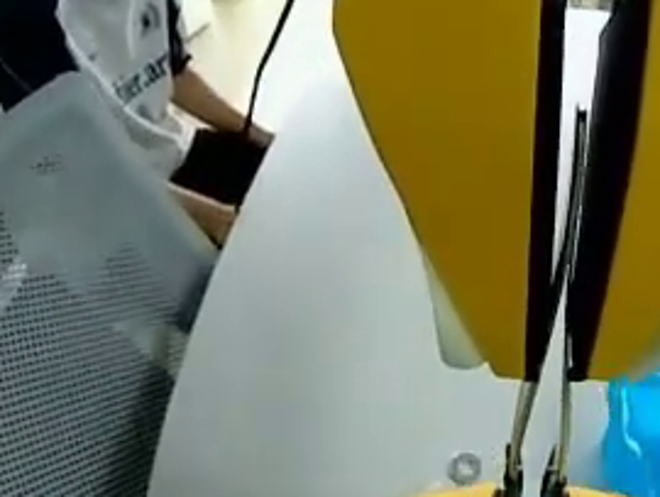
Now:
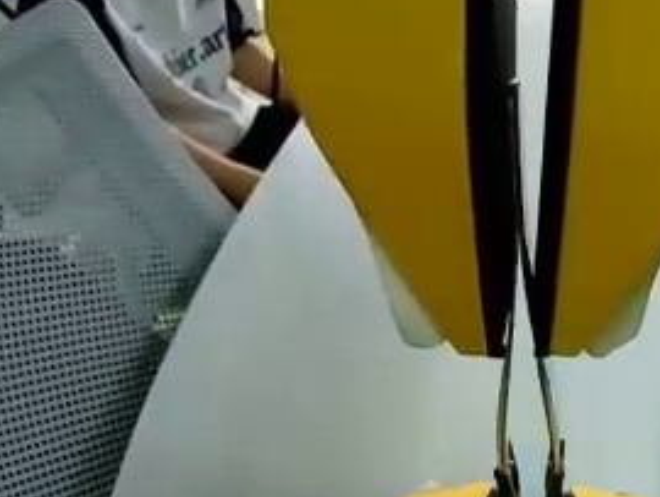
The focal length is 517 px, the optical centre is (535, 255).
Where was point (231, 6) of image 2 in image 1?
[173, 34]
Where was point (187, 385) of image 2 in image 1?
[196, 387]
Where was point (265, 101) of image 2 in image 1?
[202, 125]
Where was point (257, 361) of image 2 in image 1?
[251, 367]
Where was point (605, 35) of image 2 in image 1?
moved
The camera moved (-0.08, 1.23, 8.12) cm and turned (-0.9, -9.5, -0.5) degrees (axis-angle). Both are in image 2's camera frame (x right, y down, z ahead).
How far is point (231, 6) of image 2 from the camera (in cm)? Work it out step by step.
Same point in image 1: (173, 34)
Lens distortion: too large to triangulate
Estimated depth ≈ 64.8 cm
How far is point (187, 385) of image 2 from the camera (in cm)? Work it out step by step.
Same point in image 1: (196, 387)
Lens distortion: too large to triangulate
Estimated depth ≈ 16.2 cm
